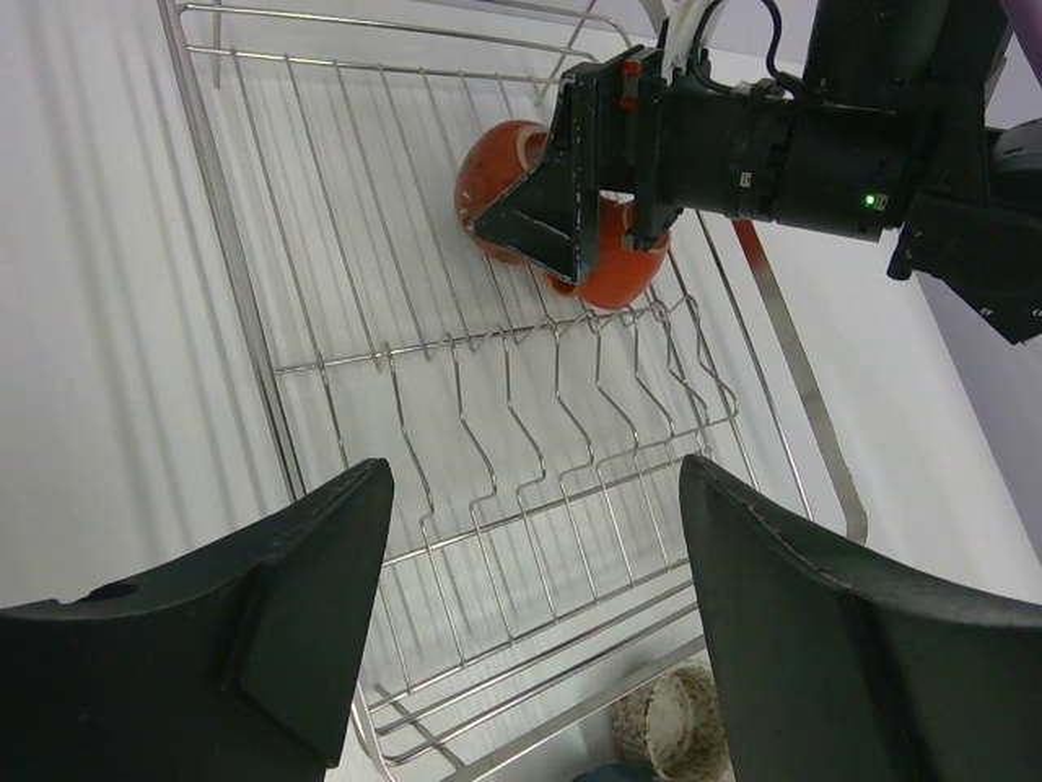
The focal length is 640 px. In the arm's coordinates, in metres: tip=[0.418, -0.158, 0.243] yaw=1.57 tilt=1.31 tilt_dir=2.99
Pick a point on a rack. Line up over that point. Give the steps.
Rack: pixel (533, 419)
Where the gripper would land: (337, 573)
Gap right in the image ≈ 0.111 m
Gap up in the image ≈ 0.102 m
Image right, in the arm's axes = (cos(yaw), sin(yaw)) = (cos(1.57), sin(1.57)) = (0.001, 1.000)
Image up, in the arm's axes = (-sin(yaw), cos(yaw)) = (-1.000, 0.001)
Move = gap right · image right + gap up · image up = 0.111 · (0.001, 1.000) + 0.102 · (-1.000, 0.001) = (-0.102, 0.111) m
New position = tip + move = (0.418, -0.158) + (-0.102, 0.111) = (0.316, -0.047) m
Length of the move = √((-0.102)² + 0.111²) = 0.151 m
Lined up before moving (within 0.02 m)? 0.151 ≥ 0.02, so no
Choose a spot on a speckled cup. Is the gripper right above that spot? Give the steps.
Speckled cup: pixel (668, 725)
Where the gripper would land: (337, 573)
Gap right in the image ≈ 0.213 m
Gap up in the image ≈ -0.080 m
Image right, in the arm's axes = (cos(yaw), sin(yaw)) = (cos(1.57), sin(1.57)) = (0.001, 1.000)
Image up, in the arm's axes = (-sin(yaw), cos(yaw)) = (-1.000, 0.001)
Move = gap right · image right + gap up · image up = 0.213 · (0.001, 1.000) + (-0.080) · (-1.000, 0.001) = (0.080, 0.213) m
New position = tip + move = (0.418, -0.158) + (0.080, 0.213) = (0.498, 0.055) m
Length of the move = √(0.080² + 0.213²) = 0.228 m
Lined up (within 0.02 m)? 0.228 ≥ 0.02, so no
